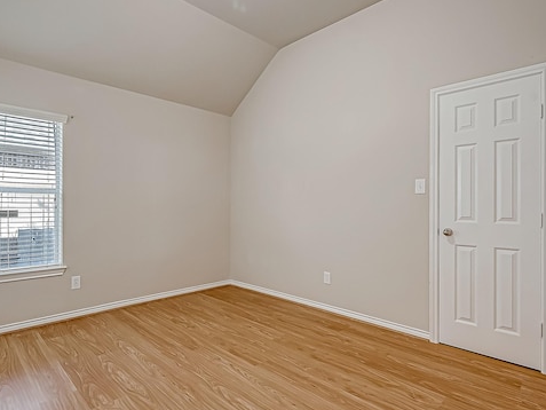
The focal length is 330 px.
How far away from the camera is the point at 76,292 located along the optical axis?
3.39 meters

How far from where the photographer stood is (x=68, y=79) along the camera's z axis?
3.32 metres

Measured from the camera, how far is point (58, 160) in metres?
3.30

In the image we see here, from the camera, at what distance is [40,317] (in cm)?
315

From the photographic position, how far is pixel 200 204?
4542 mm

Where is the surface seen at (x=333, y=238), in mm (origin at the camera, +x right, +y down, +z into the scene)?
(646, 365, 3635)

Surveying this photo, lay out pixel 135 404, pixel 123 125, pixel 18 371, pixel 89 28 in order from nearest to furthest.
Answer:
pixel 135 404, pixel 18 371, pixel 89 28, pixel 123 125

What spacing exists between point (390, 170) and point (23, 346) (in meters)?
3.52

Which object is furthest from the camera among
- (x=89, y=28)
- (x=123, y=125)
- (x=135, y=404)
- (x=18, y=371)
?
(x=123, y=125)

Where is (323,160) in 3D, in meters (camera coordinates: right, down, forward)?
(0.55, -0.49, 3.71)

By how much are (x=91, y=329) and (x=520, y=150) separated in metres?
3.87

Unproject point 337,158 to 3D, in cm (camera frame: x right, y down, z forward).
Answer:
(67, -49, 359)

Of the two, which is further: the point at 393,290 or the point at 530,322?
the point at 393,290

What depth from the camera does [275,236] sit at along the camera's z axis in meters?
4.26

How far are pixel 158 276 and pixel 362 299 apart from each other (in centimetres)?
242

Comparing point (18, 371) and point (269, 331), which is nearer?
point (18, 371)

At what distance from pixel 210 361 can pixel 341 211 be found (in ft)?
6.38

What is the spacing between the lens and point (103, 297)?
3.59 m

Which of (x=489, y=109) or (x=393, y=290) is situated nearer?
(x=489, y=109)

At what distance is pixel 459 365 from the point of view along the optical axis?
8.17 feet

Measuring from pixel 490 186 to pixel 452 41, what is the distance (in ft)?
4.00

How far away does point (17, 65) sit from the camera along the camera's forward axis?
9.85ft

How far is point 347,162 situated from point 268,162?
1.19 m
